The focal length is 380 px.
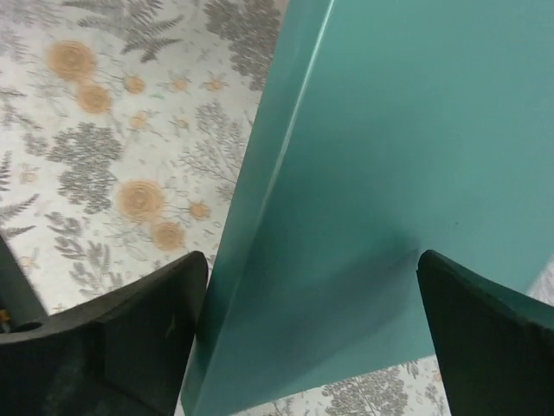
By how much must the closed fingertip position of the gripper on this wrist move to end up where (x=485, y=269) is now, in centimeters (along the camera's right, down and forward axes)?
(9.3, 1.2, 3.4)

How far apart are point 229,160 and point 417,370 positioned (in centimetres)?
32.2

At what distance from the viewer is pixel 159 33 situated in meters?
0.399

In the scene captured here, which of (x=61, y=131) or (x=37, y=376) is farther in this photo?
(x=61, y=131)

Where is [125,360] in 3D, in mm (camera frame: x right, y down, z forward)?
(-35, 35, 89)

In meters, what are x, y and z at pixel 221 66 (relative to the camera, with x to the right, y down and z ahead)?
(-0.059, -0.153, 0.412)

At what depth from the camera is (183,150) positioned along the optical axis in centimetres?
38.8

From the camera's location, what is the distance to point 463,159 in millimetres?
135

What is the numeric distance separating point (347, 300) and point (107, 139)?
30.5cm

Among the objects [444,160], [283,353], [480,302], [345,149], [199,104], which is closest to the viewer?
[480,302]

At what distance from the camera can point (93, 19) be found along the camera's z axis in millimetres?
383

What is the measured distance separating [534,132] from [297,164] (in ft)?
0.375

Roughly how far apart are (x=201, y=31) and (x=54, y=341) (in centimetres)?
40.7

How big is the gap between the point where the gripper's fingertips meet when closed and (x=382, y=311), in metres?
0.048

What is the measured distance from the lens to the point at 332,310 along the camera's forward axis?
0.154 metres

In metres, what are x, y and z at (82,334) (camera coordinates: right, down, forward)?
(-0.037, 0.024, 0.074)

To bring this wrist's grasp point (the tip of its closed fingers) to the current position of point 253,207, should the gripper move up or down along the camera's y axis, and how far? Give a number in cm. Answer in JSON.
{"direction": "up", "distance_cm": 2.0}

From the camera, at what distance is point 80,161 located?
36.2 centimetres

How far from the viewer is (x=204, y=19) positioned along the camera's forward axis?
41.5 cm

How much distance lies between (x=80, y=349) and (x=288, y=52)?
3.22 inches

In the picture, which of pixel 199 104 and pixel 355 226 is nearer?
pixel 355 226

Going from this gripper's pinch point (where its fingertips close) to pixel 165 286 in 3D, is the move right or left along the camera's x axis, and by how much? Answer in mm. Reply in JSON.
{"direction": "left", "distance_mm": 46}

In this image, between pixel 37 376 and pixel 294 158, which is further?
pixel 294 158

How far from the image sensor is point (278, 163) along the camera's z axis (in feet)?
0.336

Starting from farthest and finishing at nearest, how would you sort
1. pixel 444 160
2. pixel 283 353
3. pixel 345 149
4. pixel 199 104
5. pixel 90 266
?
pixel 199 104 → pixel 90 266 → pixel 283 353 → pixel 444 160 → pixel 345 149

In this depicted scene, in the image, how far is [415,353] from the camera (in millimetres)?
201

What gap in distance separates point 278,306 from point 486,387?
7.4 cm
